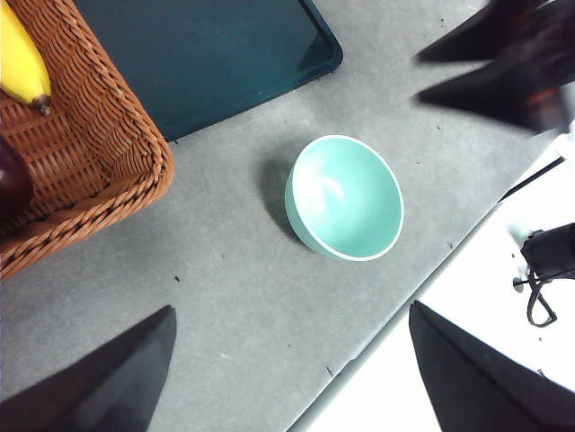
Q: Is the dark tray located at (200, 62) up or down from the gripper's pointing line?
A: Shift up.
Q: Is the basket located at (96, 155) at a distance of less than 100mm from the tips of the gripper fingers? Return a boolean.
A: False
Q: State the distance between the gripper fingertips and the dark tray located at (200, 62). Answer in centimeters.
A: 34.2cm, roughly.
